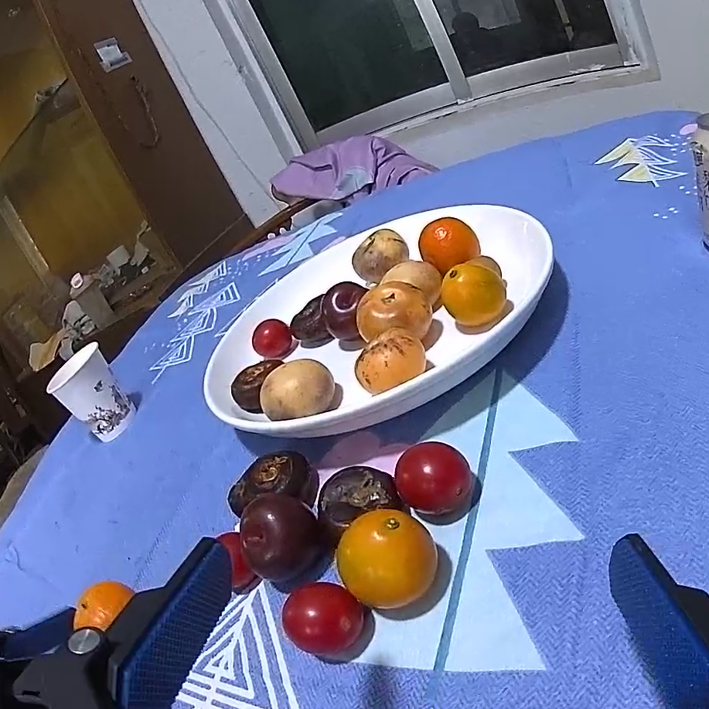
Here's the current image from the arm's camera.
Question: The white paper cup at x=93, y=390 doesn't move. Which direction in the frame, up or down, does the white oval plate at x=528, y=243 have to travel to reach it?
Answer: down

Question: Is the gripper opening of 6 centimeters too narrow to fit around the yellow-orange fruit at x=386, y=559?
Answer: no

Question: Hey, the place where the white paper cup at x=93, y=390 is: how would the yellow-orange fruit at x=386, y=559 have to move to get there, in the camera's left/right, up/down and forward/back? Measure in centimeters. Use signs: + is right and up and forward.
Answer: [-30.3, +7.0, +21.7]

Question: Which is true of the white oval plate at x=528, y=243 compared with the yellow-orange fruit at x=386, y=559: it is farther from the camera, or it is closer to the camera?
Answer: farther

Question: Which direction, right or left, would a robot push the yellow-orange fruit at x=386, y=559 to get it to the white oval plate at x=528, y=243?
Answer: right

